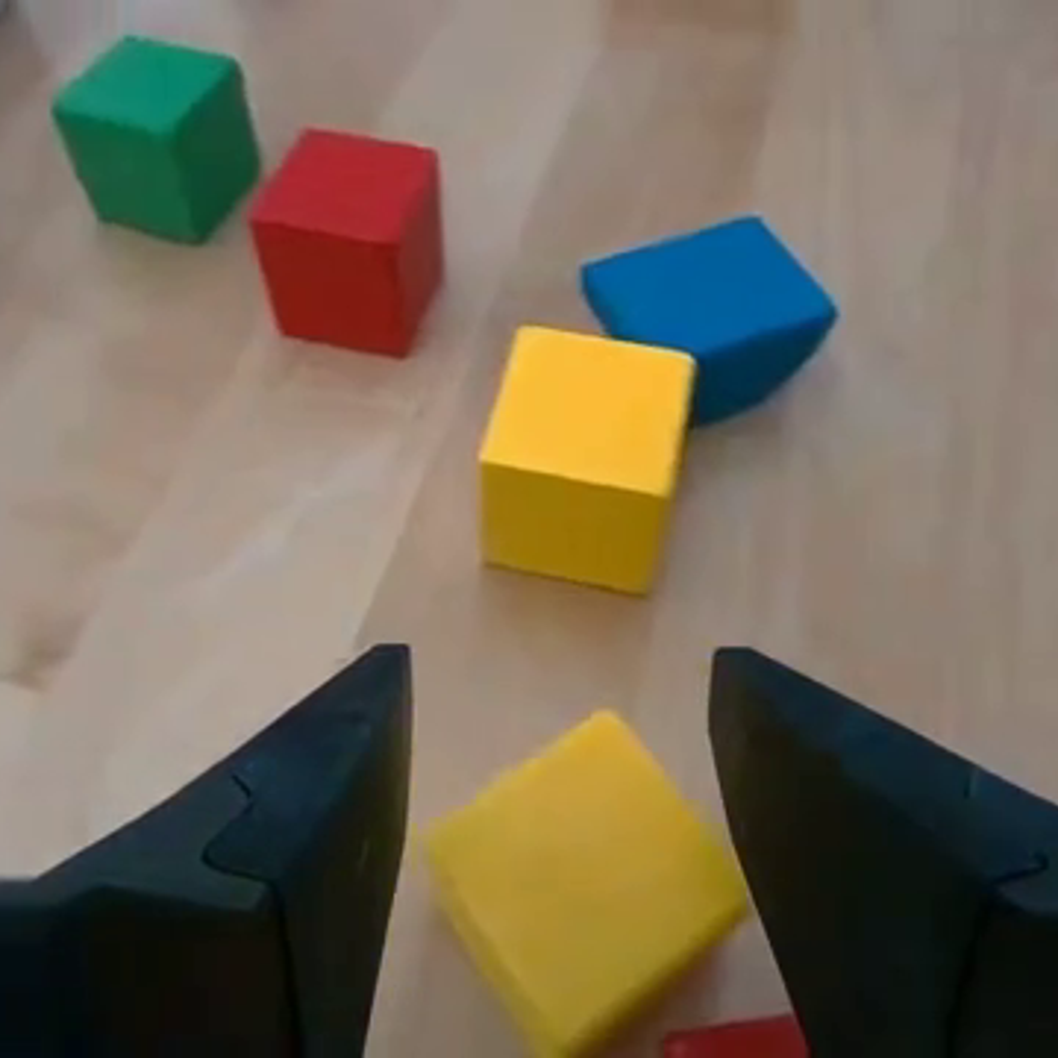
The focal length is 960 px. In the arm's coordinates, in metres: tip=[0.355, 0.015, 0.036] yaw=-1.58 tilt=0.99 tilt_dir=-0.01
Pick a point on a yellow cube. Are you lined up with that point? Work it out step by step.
Yellow cube: at (580, 877)
Spot straight below the gripper: (552, 749)
Offset right in the image ≈ 0.002 m
Offset up in the image ≈ -0.016 m
Image right, in the arm's axes = (cos(yaw), sin(yaw)) = (cos(-1.58), sin(-1.58)) = (-0.009, -1.000)
Image up, in the arm's axes = (-sin(yaw), cos(yaw)) = (1.000, -0.009)
Move = offset right × image right + offset up × image up = 0.002 × (-0.009, -1.000) + (-0.016) × (1.000, -0.009) = (-0.016, -0.002) m
Target = tip + move = (0.355, 0.015) + (-0.016, -0.002) = (0.339, 0.013) m
Distance to move = √((-0.016)² + (-0.002)²) = 0.016 m
Lined up (within 0.02 m)? 0.016 < 0.02, so yes
